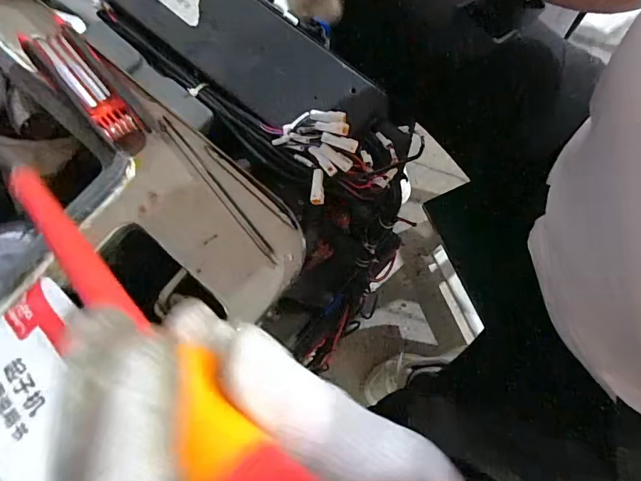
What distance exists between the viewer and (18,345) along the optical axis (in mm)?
299

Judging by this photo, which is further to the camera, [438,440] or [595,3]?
[438,440]

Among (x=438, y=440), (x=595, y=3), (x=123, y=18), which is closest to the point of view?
(x=595, y=3)

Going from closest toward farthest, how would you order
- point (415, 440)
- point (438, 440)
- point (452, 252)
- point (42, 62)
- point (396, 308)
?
1. point (415, 440)
2. point (42, 62)
3. point (438, 440)
4. point (452, 252)
5. point (396, 308)

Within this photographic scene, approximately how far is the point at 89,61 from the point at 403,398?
0.453 metres

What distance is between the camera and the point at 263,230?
12.38 inches

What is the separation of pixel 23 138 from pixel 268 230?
259mm

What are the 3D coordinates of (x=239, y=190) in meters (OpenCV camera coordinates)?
(-0.060, -0.040, 0.320)

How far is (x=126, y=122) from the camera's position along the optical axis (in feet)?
1.040

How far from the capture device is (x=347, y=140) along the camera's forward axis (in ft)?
0.968

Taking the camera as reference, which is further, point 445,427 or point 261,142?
point 445,427

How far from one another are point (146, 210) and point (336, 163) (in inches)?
5.82

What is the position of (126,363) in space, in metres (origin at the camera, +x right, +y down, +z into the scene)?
(-0.040, 0.025, 0.096)

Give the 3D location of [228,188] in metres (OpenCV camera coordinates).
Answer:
(-0.068, -0.042, 0.321)

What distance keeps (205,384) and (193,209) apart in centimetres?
22.7

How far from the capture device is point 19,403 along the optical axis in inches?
11.28

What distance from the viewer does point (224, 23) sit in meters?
0.345

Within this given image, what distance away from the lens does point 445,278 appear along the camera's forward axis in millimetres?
827

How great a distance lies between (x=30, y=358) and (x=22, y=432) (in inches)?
1.65

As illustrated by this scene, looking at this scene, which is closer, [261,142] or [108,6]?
[261,142]

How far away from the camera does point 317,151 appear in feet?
0.984

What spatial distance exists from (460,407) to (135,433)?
46.2 cm

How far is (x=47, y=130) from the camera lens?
405 mm
